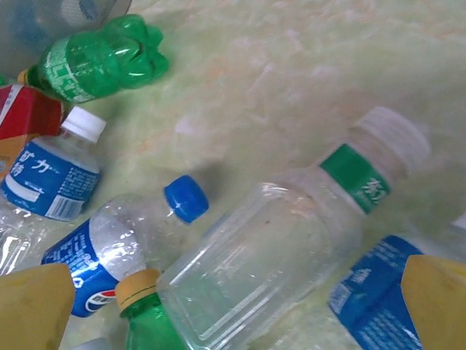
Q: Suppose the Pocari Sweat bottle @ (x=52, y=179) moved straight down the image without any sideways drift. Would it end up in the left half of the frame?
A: Yes
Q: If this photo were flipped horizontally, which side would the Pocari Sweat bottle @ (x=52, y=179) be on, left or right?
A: Right
